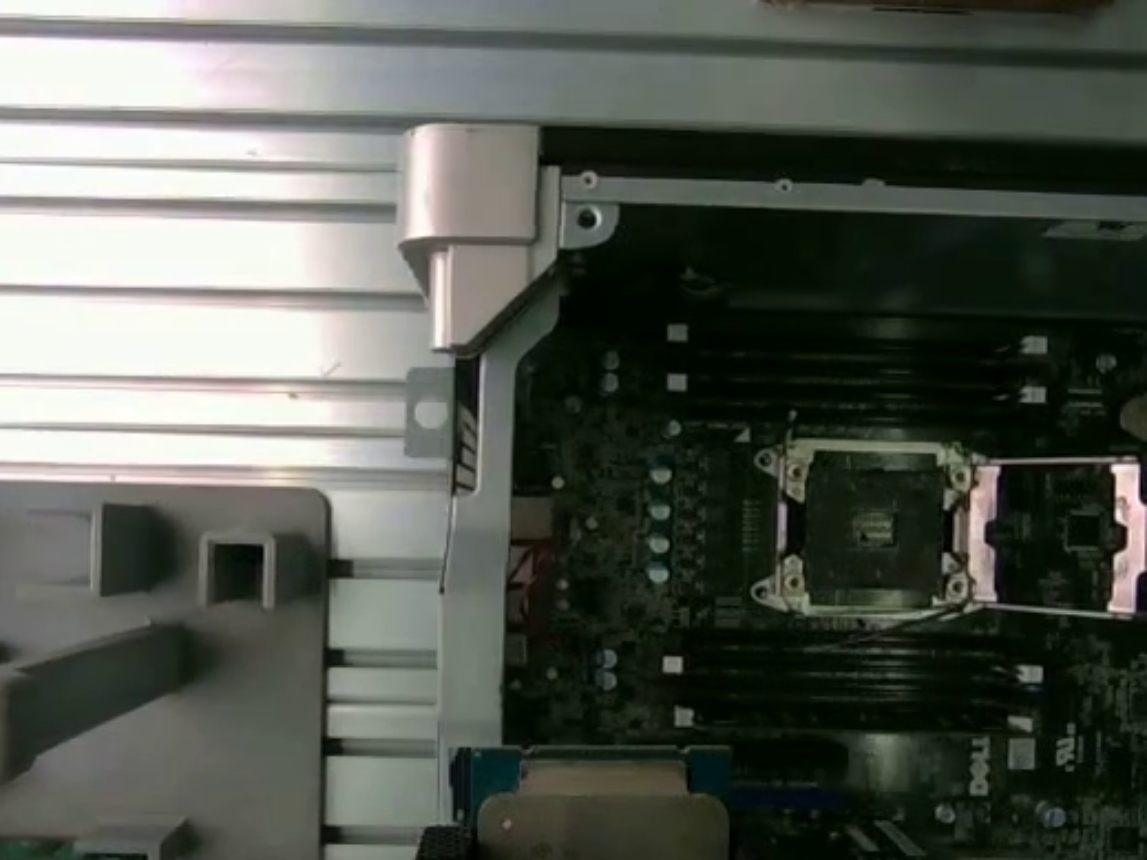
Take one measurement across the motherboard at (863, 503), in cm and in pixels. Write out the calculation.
Actual size ≈ 21.5 cm
Opposite edges: (837, 849), (878, 316)
Size in pixels = √((878 - 837)² + (849 - 316)²) = 535 px
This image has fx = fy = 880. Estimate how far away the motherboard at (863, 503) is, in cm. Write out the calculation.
Distance = focal length · actual size / size in pixels = 880 · 21.5 / 535 = 35.4 cm
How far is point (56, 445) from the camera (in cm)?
39.1
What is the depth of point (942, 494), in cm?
36.8
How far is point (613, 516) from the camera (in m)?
0.370
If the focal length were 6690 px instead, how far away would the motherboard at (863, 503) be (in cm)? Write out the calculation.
Distance = focal length · actual size / size in pixels = 6690 · 21.5 / 535 = 268.9 cm
